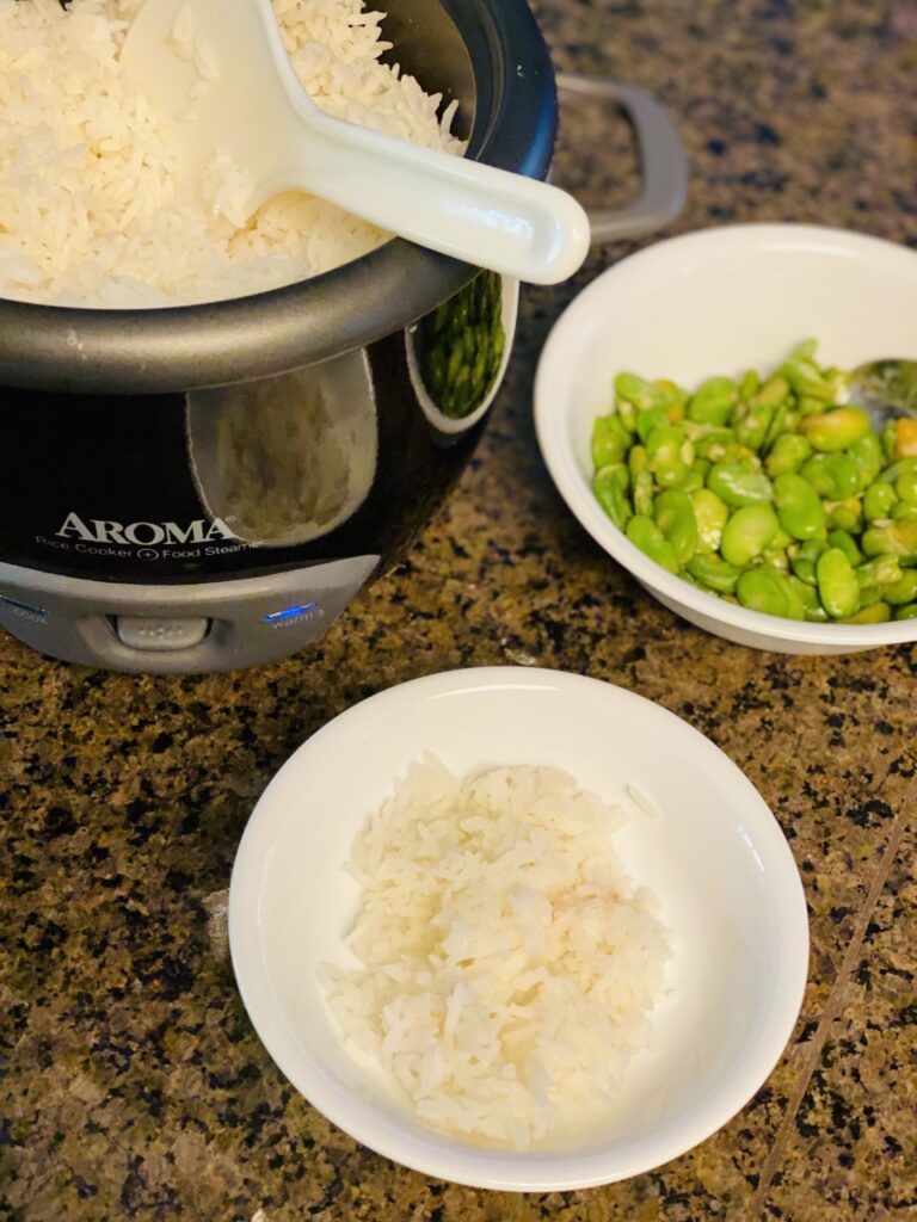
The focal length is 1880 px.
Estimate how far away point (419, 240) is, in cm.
44.9
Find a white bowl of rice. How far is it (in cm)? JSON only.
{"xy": [517, 931], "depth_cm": 48.2}
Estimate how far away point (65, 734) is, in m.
0.548
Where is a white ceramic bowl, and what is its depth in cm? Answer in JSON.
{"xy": [664, 853], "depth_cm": 51.8}
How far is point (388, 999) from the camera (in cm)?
47.9
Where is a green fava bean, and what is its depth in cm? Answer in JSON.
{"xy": [677, 522], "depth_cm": 57.6}
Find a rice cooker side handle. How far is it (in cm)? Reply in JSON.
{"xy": [651, 158], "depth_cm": 72.1}
